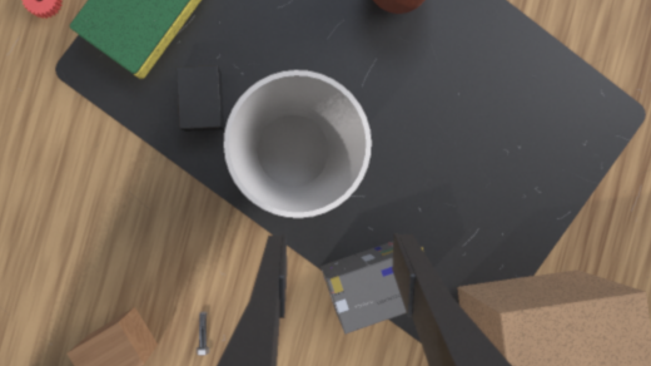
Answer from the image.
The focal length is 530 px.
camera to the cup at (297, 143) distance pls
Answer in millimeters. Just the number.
418
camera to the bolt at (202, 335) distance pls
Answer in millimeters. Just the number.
412
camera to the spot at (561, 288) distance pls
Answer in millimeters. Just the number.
394
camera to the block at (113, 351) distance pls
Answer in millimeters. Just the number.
371
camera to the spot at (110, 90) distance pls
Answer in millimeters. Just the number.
408
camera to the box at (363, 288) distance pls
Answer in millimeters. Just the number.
371
